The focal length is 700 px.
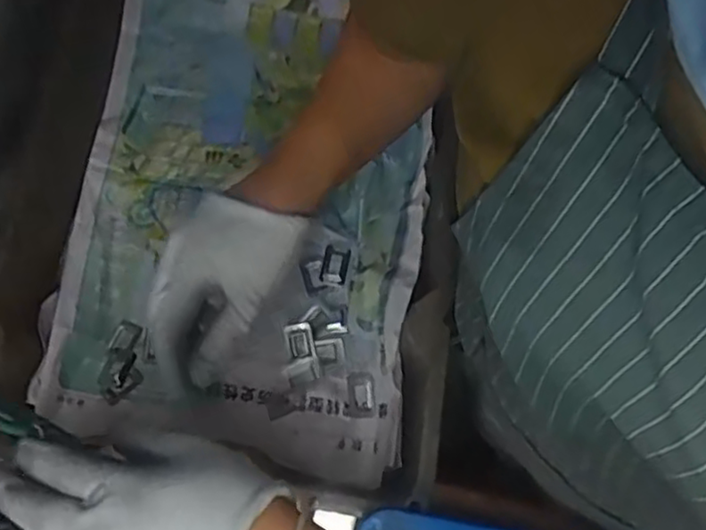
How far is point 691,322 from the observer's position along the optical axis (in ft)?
0.817

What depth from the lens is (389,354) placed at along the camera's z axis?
64.8cm

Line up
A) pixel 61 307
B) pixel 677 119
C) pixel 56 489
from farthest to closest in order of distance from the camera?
pixel 61 307, pixel 56 489, pixel 677 119

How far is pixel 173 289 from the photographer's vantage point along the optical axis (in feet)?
1.240

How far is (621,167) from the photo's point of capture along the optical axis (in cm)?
25.1

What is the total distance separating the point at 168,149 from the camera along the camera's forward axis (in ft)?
2.399

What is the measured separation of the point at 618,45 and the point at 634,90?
0.016 metres

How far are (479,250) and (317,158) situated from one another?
129mm

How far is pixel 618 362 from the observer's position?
293 mm

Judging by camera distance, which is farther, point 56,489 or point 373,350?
point 373,350

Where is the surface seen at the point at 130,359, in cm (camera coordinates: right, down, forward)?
(-21.7, 9.2, 67.9)

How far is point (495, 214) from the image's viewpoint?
0.305 m

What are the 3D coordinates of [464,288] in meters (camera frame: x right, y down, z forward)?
(0.077, 0.016, 0.489)

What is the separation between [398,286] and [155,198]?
269mm

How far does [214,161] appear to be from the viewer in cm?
73.4

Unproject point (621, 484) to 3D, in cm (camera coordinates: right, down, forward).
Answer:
(14.0, 11.5, 37.0)

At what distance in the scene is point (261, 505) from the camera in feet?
1.011

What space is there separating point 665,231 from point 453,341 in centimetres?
33.3

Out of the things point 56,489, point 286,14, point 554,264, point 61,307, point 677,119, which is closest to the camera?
point 677,119

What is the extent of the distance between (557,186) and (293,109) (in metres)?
0.524

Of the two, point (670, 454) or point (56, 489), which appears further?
point (56, 489)

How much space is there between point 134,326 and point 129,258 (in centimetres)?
6.8

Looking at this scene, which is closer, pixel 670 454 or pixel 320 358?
pixel 670 454
